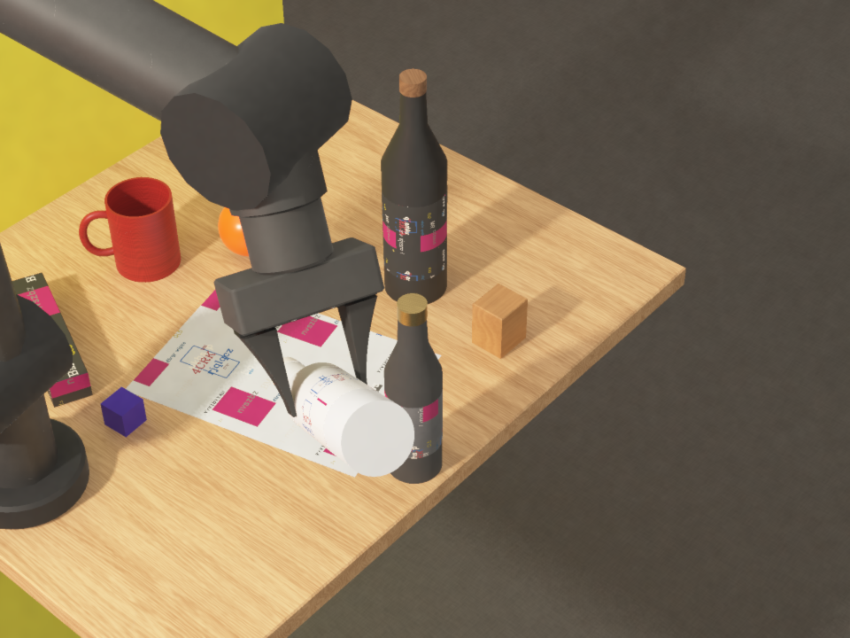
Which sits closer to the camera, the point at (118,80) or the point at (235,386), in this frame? The point at (118,80)
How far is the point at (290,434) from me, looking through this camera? 1.74 m
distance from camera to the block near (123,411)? 1.72 m
